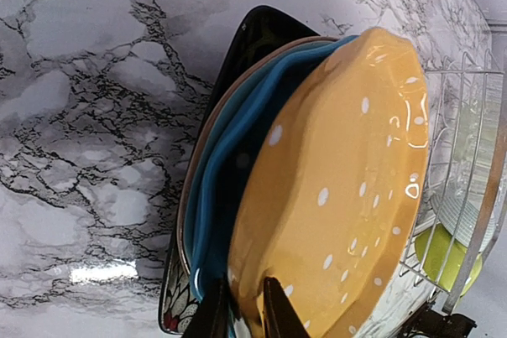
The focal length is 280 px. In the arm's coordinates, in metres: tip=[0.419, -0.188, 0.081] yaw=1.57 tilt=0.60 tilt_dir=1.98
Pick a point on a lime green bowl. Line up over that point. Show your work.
Lime green bowl: at (441, 241)
Spot straight below the gripper: (223, 266)
Offset right in the picture ≈ 0.289 m
Offset up in the picture ≈ -0.108 m (measured parallel to the ground, though from here the point appears above the landing spot)
Picture right, in the arm's axes = (cos(yaw), sin(yaw)) = (cos(1.57), sin(1.57)) = (0.001, 1.000)
Picture up, in the arm's axes = (-sin(yaw), cos(yaw)) = (-1.000, 0.001)
Move = offset right × picture right + offset up × picture up = 0.289 × (0.001, 1.000) + (-0.108) × (-1.000, 0.001) = (0.108, 0.289) m
New position = tip + move = (0.419, -0.188) + (0.108, 0.289) = (0.527, 0.101) m
Distance to move = √(0.108² + 0.289²) = 0.309 m
Lined up before the move (within 0.02 m)? 0.309 ≥ 0.02, so no
